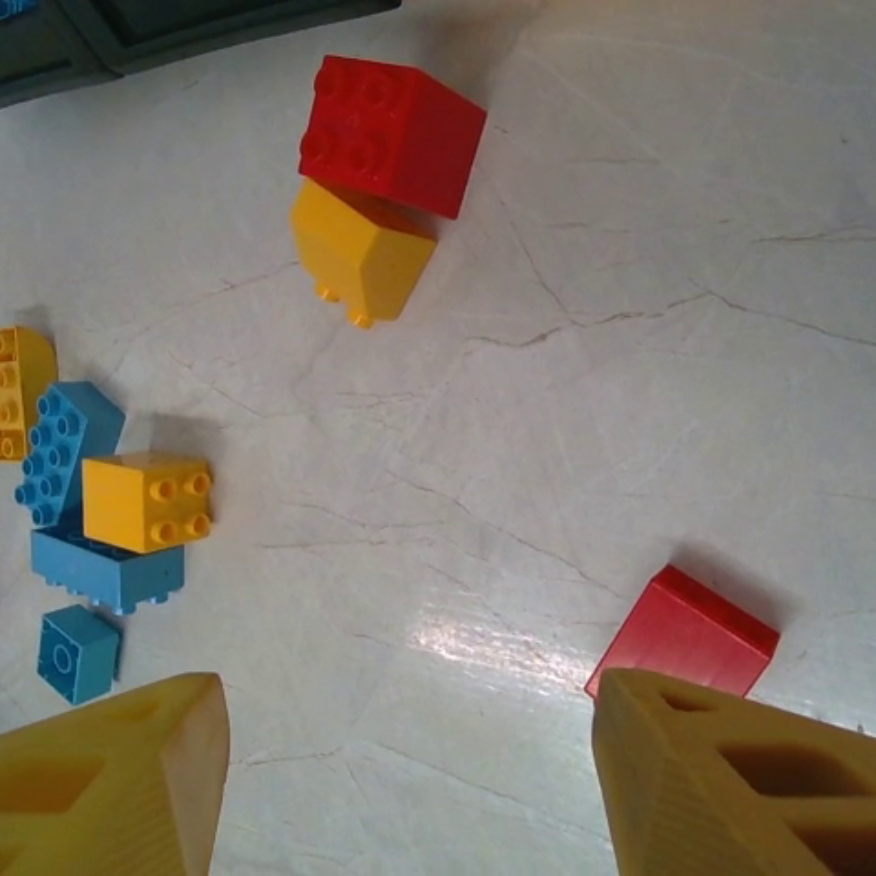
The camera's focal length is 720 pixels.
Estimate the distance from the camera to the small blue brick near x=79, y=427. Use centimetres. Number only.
30.4

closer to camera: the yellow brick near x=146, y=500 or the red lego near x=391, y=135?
red lego

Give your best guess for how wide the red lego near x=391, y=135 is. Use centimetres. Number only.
3.1

